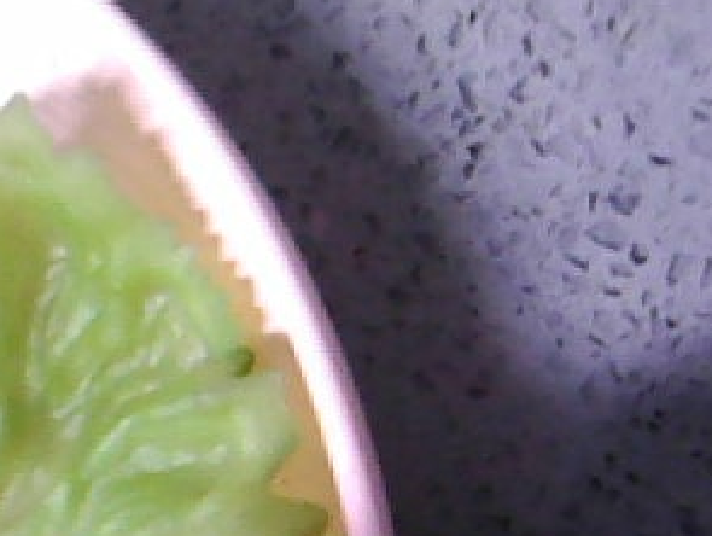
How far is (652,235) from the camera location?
4.62 inches

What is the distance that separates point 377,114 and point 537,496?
0.147 feet

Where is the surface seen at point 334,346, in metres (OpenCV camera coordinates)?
(-0.002, 0.008, 0.116)

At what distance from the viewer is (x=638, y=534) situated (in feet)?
0.38

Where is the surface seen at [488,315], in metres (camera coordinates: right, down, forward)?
(0.014, 0.005, 0.126)

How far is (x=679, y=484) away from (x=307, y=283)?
4.1cm

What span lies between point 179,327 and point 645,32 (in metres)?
0.06

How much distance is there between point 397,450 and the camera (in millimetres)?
130

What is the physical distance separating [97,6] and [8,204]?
2.6 centimetres

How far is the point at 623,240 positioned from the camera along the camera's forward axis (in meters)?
0.12

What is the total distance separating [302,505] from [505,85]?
48mm

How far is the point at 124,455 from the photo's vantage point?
129 mm

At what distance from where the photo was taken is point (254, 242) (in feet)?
0.40

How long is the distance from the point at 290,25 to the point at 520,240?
0.122 feet

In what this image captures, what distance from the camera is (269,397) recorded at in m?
0.12

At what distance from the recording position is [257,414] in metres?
0.12

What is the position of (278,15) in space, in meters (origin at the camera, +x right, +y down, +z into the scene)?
(-0.009, -0.029, 0.139)

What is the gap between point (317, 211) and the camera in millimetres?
136
